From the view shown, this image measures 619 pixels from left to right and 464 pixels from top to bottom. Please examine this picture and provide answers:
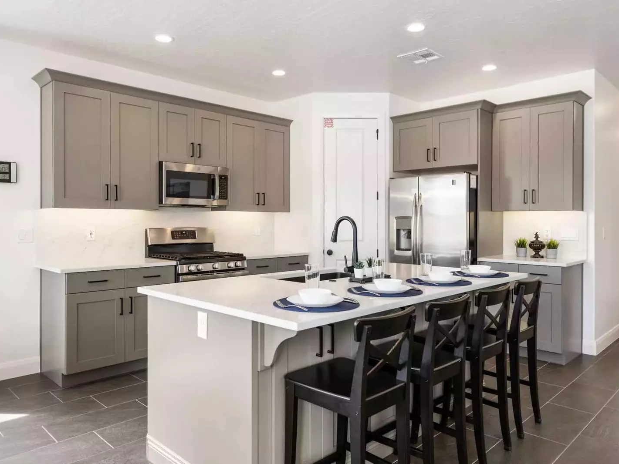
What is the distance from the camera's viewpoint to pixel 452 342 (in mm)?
2156

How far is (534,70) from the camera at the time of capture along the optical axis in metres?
4.42

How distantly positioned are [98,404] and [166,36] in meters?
2.69

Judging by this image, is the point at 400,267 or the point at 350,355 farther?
the point at 400,267

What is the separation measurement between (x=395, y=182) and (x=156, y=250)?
99.2 inches

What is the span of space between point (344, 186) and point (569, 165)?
216 cm

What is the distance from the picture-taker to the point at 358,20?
10.9ft

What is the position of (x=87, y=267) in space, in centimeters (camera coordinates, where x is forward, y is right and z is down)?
(356, -165, 26)

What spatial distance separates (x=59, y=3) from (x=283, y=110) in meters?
2.84

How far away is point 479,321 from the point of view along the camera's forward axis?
7.83 feet

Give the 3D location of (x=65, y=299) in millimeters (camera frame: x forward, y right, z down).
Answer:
(3502, -1785, 496)

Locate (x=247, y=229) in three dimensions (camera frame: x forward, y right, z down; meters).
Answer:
(5.44, -0.71, -0.03)

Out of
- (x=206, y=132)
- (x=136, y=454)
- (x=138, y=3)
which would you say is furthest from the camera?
(x=206, y=132)

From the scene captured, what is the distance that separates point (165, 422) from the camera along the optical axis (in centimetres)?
240

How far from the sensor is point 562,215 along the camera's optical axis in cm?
466

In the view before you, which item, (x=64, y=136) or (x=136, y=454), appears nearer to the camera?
(x=136, y=454)

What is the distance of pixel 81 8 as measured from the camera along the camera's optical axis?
3139 mm

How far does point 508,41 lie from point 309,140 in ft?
7.39

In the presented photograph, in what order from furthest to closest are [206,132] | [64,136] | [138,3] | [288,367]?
1. [206,132]
2. [64,136]
3. [138,3]
4. [288,367]

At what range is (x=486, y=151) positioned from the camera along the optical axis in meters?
4.80

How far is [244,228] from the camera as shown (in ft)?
17.7

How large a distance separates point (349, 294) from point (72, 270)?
226 centimetres
